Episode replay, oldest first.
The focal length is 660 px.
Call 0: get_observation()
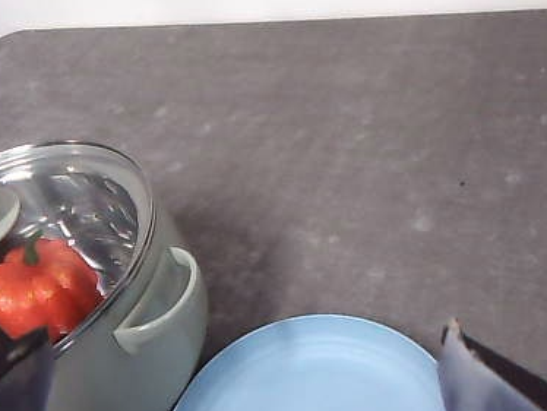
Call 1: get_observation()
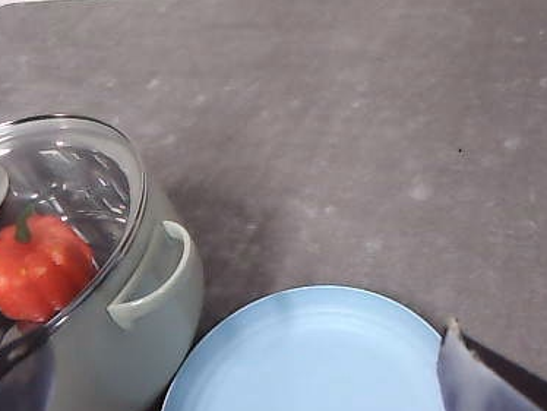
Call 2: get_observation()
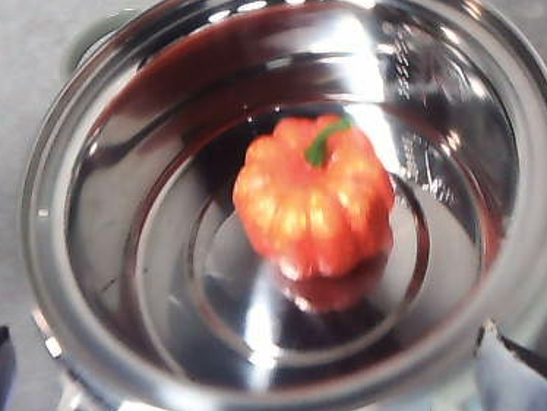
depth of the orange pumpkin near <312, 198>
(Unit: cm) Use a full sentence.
In camera coordinates, the orange pumpkin near <312, 198> has a depth of 31 cm.
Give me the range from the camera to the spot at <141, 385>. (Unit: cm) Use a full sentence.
In camera coordinates, the spot at <141, 385> has a depth of 24 cm.
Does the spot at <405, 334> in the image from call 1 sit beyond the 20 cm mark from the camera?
yes
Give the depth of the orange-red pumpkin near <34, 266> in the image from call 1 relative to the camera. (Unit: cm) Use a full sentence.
Seen from the camera, the orange-red pumpkin near <34, 266> in the image from call 1 lies at a depth of 46 cm.
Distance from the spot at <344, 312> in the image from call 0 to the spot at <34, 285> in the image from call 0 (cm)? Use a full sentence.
The real-world distance between the spot at <34, 285> in the image from call 0 and the spot at <344, 312> in the image from call 0 is approximately 23 cm.
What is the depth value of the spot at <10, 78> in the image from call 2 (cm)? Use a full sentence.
The z-distance from the camera to the spot at <10, 78> in the image from call 2 is 55 cm.
